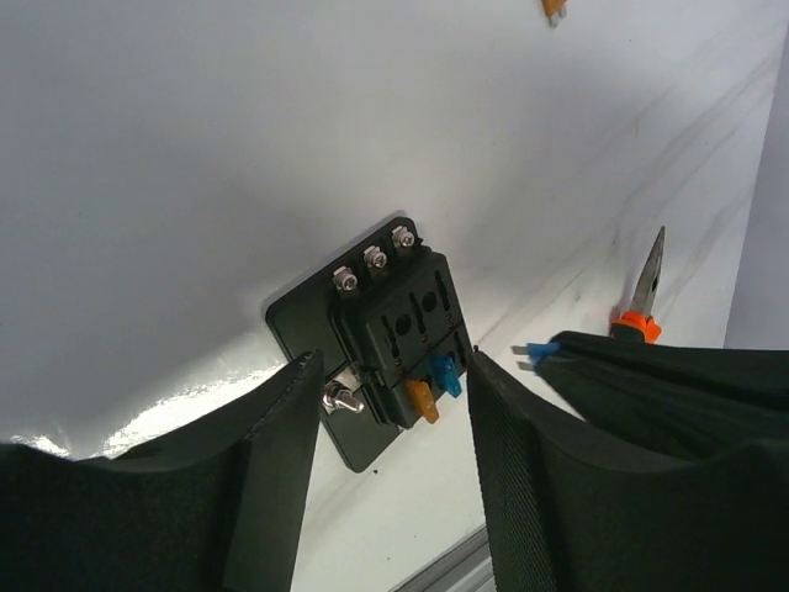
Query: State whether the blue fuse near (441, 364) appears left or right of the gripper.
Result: Pretty sure it's right.
